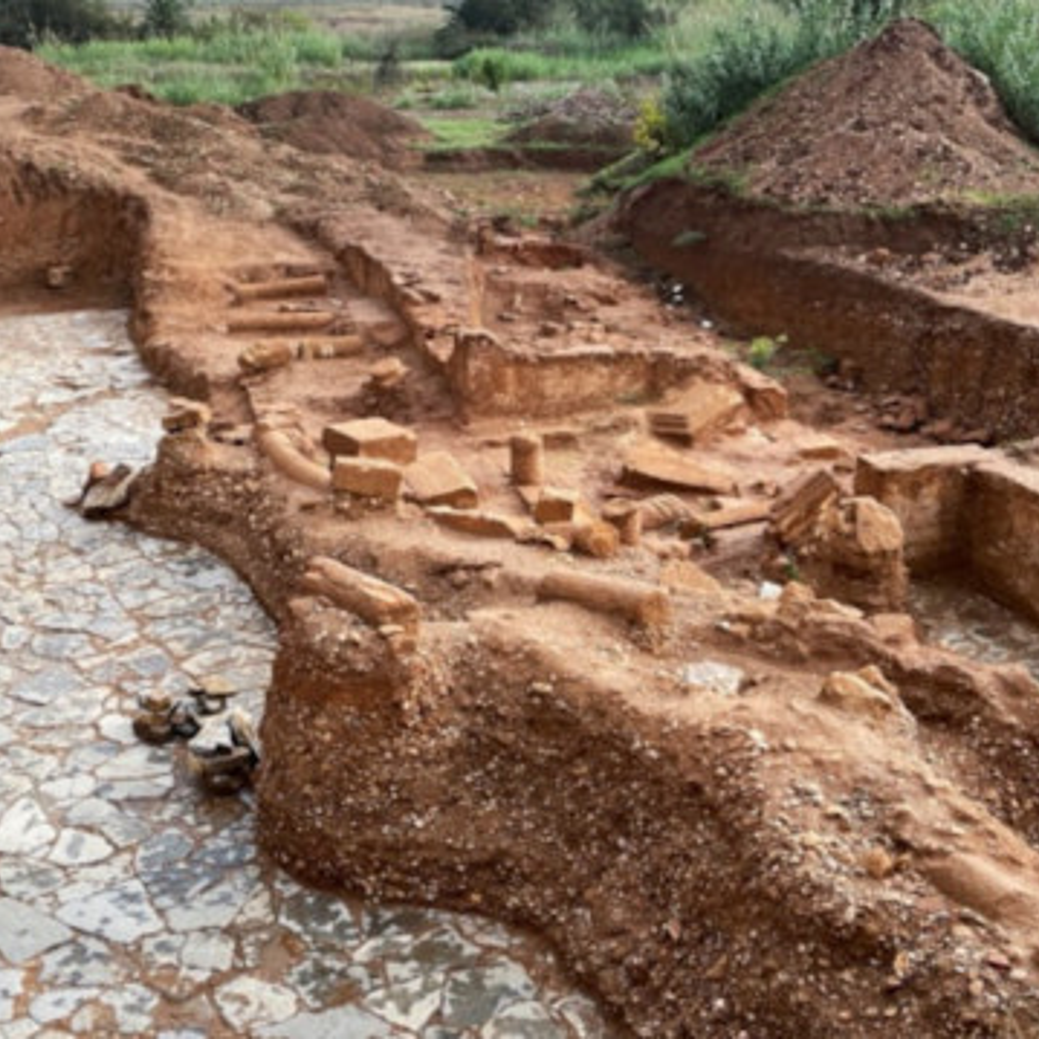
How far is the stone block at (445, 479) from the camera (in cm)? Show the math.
Endpoints: (402, 484), (476, 485)
Actual span ≈ 34.6 cm
Span in the image = √((476 − 402)² + (485 − 484)²) = 74 px
Focal length ≈ 1340 px
Depth = focal length × actual span ÷ span in the image = 1340 × 34.6 ÷ 74 = 626.5 cm
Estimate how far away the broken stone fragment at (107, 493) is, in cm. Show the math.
Endpoints: (122, 463), (94, 516)
Actual span ≈ 32.5 cm
Span in the image = √((122 − 94)² + (516 − 463)²) = 60 px
Depth = focal length × actual span ÷ span in the image = 1340 × 32.5 ÷ 60 = 725.8 cm
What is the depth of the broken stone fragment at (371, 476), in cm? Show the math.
Endpoints: (330, 472), (402, 483)
Actual span ≈ 33.0 cm
Span in the image = √((402 − 330)² + (483 − 472)²) = 73 px
Depth = focal length × actual span ÷ span in the image = 1340 × 33.0 ÷ 73 = 605.8 cm
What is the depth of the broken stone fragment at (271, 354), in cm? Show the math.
Endpoints: (237, 363), (298, 348)
Actual span ≈ 40.3 cm
Span in the image = √((298 − 237)² + (363 − 348)²) = 63 px
Depth = focal length × actual span ÷ span in the image = 1340 × 40.3 ÷ 63 = 857.2 cm
